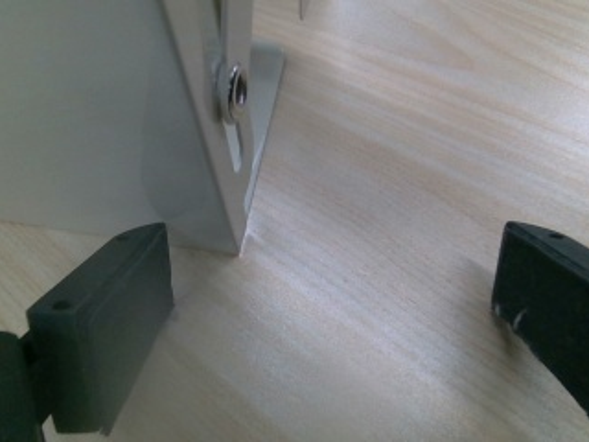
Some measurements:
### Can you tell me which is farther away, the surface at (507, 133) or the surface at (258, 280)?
surface at (507, 133)

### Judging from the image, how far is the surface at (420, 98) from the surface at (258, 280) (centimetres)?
8.4

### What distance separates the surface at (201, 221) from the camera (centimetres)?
8.9

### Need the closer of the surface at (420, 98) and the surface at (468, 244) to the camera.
surface at (468, 244)

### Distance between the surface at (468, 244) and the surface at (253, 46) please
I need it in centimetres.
10.3

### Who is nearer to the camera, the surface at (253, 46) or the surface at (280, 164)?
surface at (280, 164)

